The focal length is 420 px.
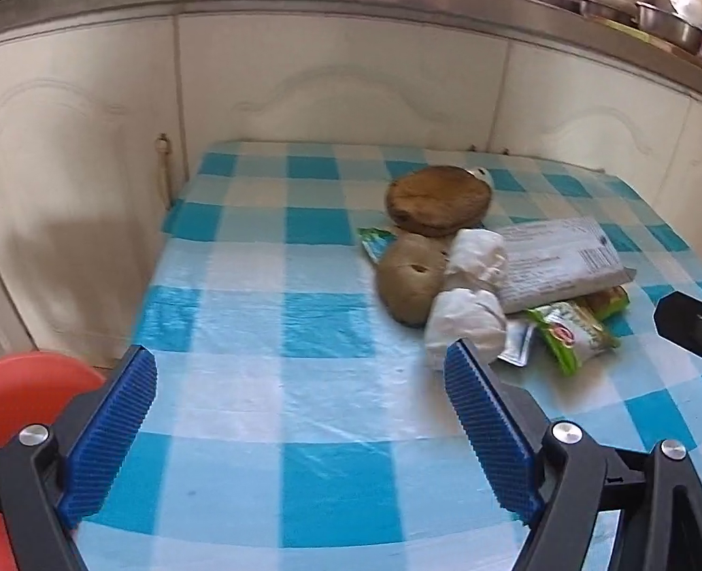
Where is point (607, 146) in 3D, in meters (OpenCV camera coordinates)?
(0.412, -0.200, 0.542)

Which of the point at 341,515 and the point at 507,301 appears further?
the point at 507,301

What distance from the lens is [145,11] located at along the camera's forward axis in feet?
1.158

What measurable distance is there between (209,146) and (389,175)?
0.753 ft

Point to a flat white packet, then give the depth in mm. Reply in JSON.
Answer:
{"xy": [558, 262], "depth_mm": 289}

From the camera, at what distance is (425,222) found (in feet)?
1.056

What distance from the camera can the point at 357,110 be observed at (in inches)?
18.69

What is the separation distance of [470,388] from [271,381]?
5.84 inches

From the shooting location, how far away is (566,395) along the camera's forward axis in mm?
239

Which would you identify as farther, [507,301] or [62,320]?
[62,320]

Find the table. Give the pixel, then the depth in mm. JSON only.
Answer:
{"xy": [279, 480], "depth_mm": 184}

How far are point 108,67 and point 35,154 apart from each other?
0.184 metres

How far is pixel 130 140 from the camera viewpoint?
45.8 centimetres

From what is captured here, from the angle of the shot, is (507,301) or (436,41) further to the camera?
(436,41)

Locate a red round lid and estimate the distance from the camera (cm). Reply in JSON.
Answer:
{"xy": [13, 405], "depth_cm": 30.0}

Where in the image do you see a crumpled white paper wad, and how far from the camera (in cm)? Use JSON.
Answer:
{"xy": [466, 296], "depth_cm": 23.9}

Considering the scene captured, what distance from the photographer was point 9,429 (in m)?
0.303

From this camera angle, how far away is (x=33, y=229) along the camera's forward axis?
20.70 inches

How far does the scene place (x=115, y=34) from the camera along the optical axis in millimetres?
362

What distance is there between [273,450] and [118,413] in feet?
0.407

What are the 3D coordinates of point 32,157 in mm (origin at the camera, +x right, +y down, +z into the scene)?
(-449, -172, 446)

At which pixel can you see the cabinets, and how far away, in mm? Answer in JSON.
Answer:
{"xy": [47, 173], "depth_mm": 466}
